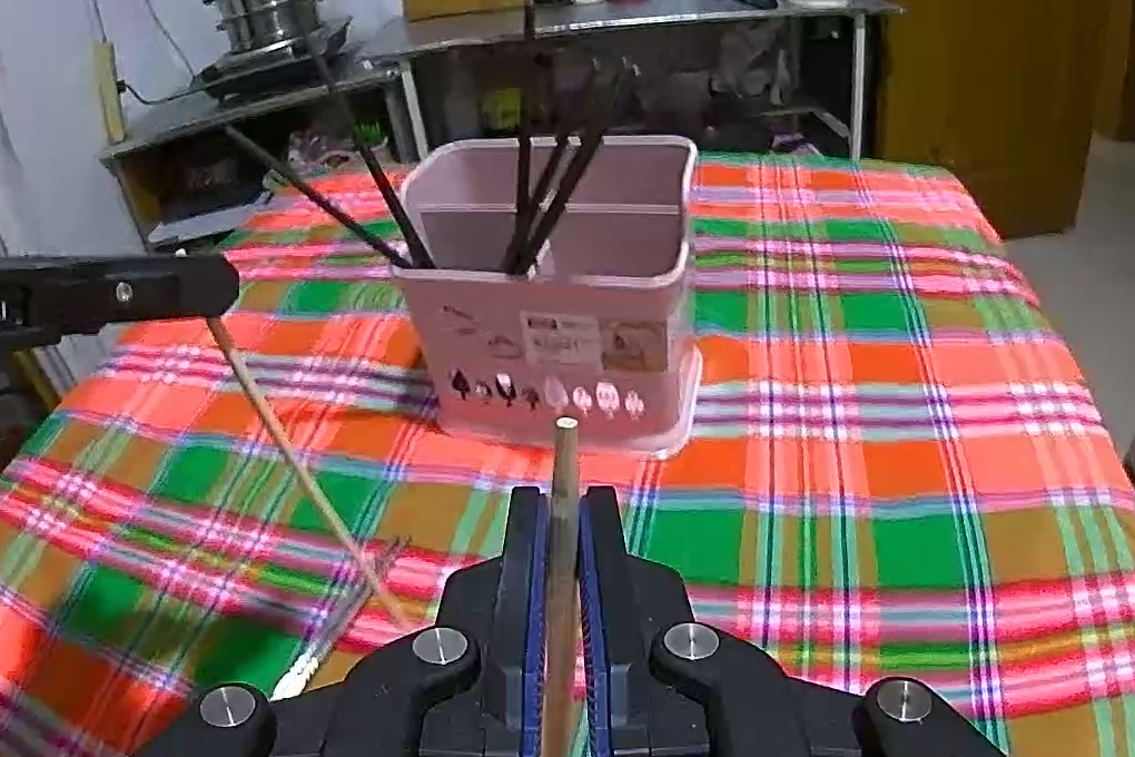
Teleop here, how wide is the pink holder near (561, 313) so I can set the jaws (meters)? No need to be exact. Reply in plain English. That'd be about 0.15 m.
camera to the plaid counter near (894, 537) distance pls
Use meters. No need to be exact. Reply in plain English. Maybe 0.29 m.
